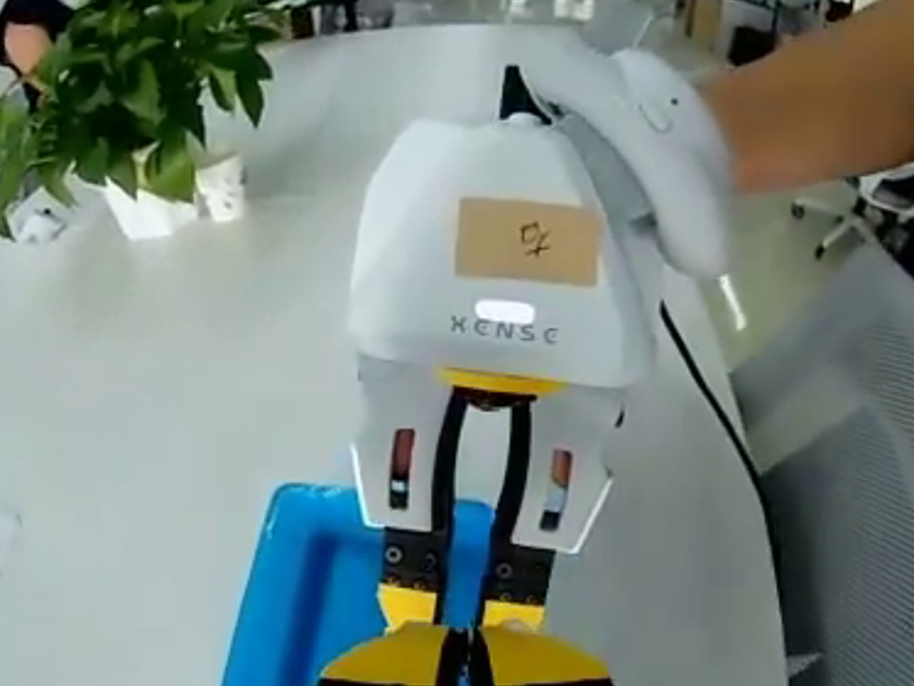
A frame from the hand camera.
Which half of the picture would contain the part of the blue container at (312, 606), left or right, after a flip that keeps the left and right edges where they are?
Left
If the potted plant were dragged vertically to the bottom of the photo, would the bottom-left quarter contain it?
Yes
